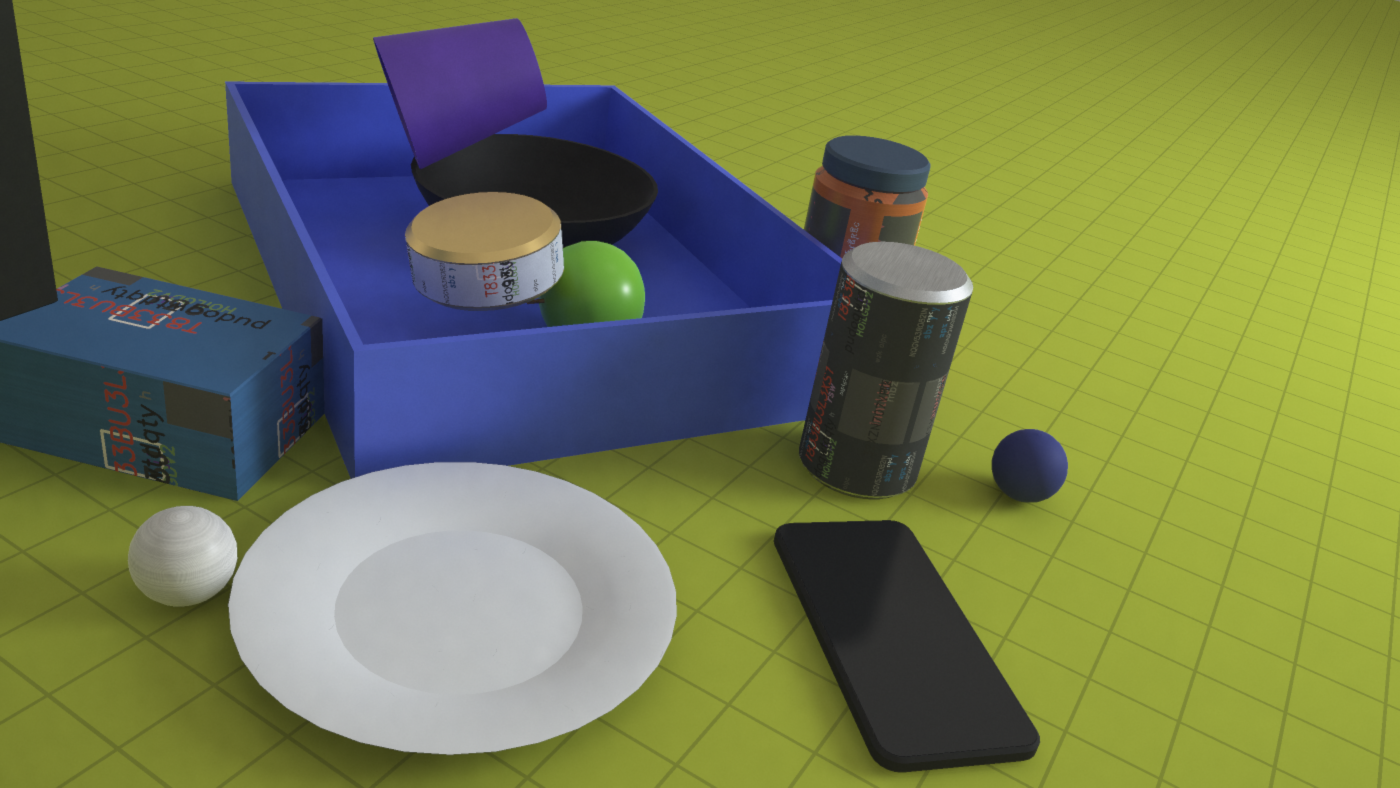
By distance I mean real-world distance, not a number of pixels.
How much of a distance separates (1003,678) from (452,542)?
0.813ft

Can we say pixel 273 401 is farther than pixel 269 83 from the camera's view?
No

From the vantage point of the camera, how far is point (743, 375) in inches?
24.22

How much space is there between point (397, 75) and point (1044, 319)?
1.590ft

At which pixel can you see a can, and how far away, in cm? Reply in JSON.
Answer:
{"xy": [485, 251], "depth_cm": 59.1}

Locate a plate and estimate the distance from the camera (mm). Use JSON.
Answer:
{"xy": [452, 608], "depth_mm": 471}

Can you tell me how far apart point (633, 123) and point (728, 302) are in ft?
0.690

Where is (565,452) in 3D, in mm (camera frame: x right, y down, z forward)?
(-70, 30, 585)

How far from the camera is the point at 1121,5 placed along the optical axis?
2.251m

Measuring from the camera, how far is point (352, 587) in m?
0.473

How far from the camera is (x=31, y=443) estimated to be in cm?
52.3

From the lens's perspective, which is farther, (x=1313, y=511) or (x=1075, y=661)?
(x=1313, y=511)

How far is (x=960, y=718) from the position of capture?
0.453 m

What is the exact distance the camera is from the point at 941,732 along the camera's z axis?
445 millimetres

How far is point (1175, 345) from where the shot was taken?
828mm

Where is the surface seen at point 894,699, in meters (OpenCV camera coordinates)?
(0.079, 0.124, 0.457)

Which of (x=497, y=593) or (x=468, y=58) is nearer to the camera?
(x=497, y=593)

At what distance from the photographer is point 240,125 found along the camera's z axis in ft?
2.458

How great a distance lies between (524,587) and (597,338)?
133mm
